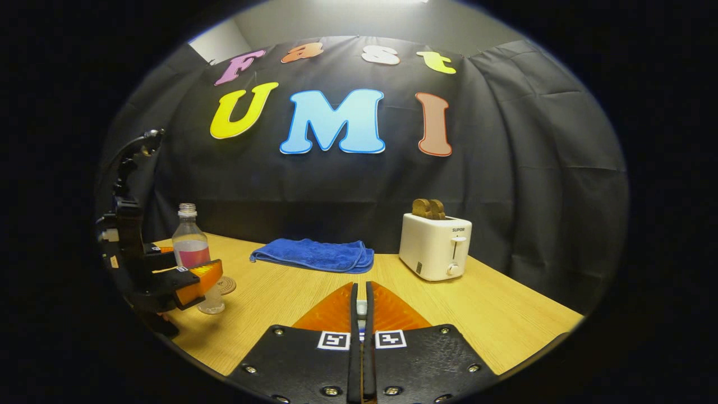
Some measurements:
1. Distance of point (x=340, y=83) relative to the round coaster at (x=227, y=285)?
1: 194.7 centimetres 2: 127.0 centimetres 3: 82.8 centimetres
3
2. Estimate depth: point (x=274, y=187).
1: 56.1 centimetres 2: 26.8 centimetres
1
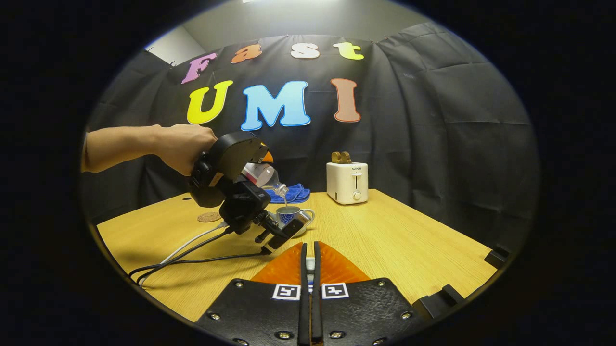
3. Distance of point (x=198, y=256) relative to point (x=275, y=79)?
1: 164.9 centimetres 2: 93.7 centimetres
2
4. Estimate depth: point (x=331, y=67).
1: 149.1 centimetres 2: 69.1 centimetres 3: 32.1 centimetres
2
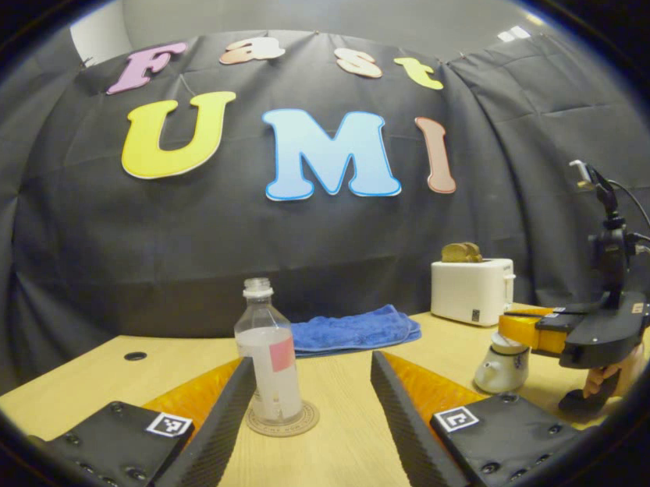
5. Distance of the coaster at (x=303, y=422) relative to the bottle at (x=269, y=363)?
1: 5.7 centimetres 2: 55.5 centimetres 3: 12.2 centimetres 4: 26.0 centimetres
3
6. Estimate depth: point (x=449, y=203).
1: 75.8 centimetres 2: 49.2 centimetres
1
